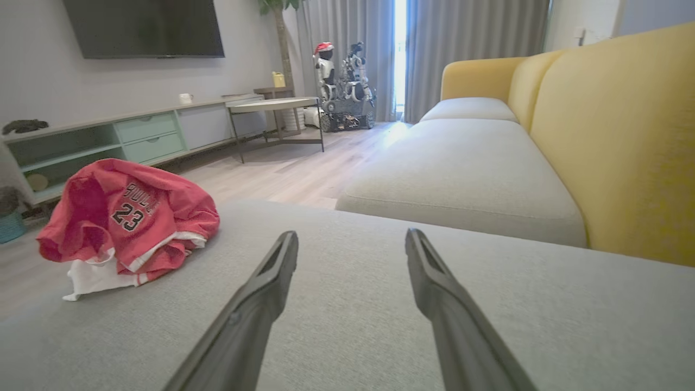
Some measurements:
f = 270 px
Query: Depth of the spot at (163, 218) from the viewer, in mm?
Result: 382 mm
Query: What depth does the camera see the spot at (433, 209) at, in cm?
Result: 60.6 cm
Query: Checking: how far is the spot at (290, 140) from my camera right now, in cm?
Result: 269.0 cm
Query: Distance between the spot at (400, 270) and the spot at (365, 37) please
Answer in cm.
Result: 400.0 cm
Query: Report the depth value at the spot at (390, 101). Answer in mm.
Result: 3698 mm
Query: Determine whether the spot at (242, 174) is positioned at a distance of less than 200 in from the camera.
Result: yes
